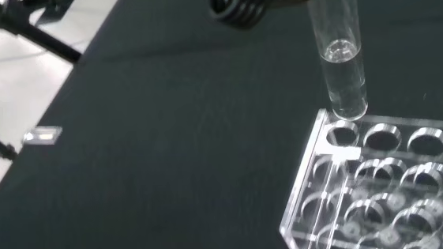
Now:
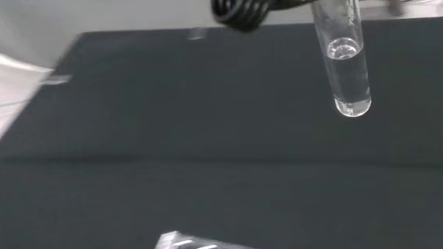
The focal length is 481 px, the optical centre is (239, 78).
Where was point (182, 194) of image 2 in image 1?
[314, 83]
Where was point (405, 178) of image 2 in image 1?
out of view
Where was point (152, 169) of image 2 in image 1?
[270, 59]
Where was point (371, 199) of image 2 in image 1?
out of view
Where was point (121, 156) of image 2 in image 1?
[228, 49]
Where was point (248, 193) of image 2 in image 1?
[407, 72]
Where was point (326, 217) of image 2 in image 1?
out of view
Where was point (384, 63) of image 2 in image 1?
out of view
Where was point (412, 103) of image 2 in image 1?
out of view
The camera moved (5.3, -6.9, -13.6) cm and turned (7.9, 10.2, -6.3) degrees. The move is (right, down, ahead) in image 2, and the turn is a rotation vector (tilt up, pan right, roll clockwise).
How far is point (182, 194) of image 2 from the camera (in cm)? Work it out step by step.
In image 1: (314, 83)
Lens distortion: small
Without the rotation = (314, 83) rotated by (-7.9, -10.2, 6.3) degrees = (224, 153)
Parallax in x = 224 - 182 = 42 px
Pixels from centre = 224 - 239 = -15 px
Depth = (focal length * move right - pixels from centre * move ahead) / parallax = (481 * 5.3 - (-15) * (-13.6)) / 42 = (2549.3 - 204) / 42 = 2345.3 / 42 = 55.8 cm
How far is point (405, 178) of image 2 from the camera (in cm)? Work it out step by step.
In image 1: out of view, so can't triangulate
Depth ~ 54.3 cm
